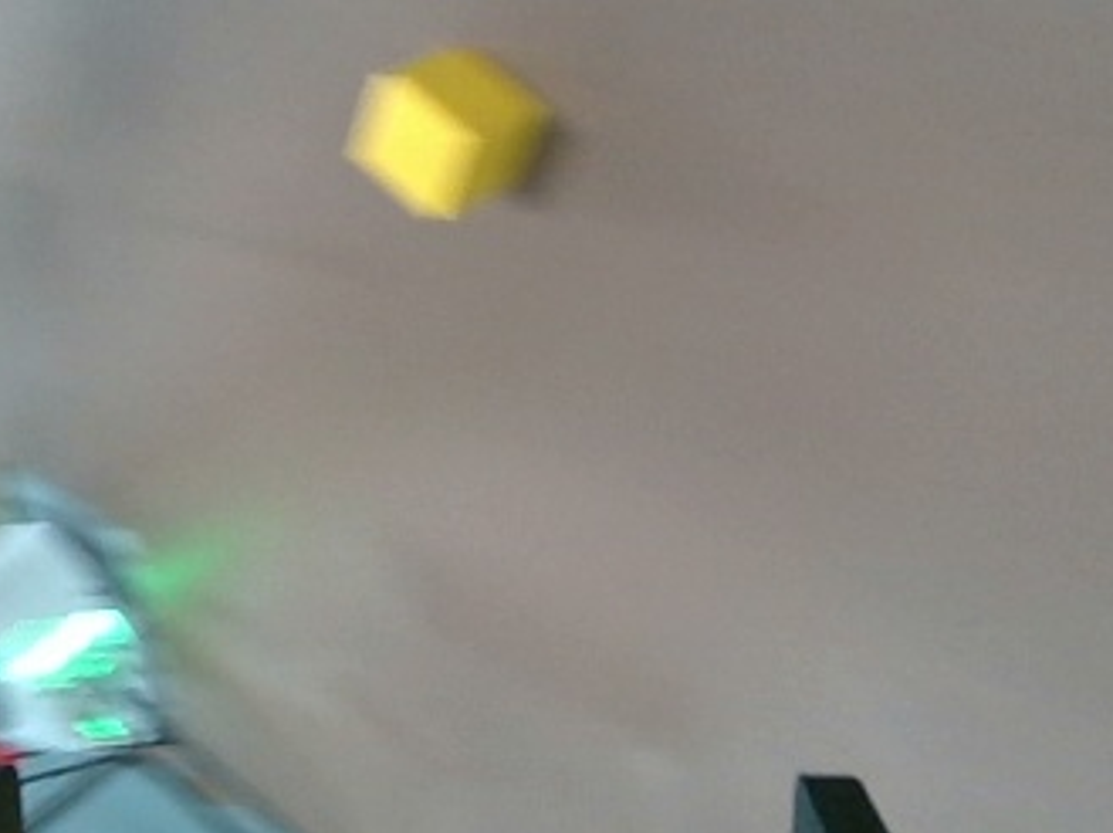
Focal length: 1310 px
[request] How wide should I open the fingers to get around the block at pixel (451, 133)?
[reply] 7.7 cm
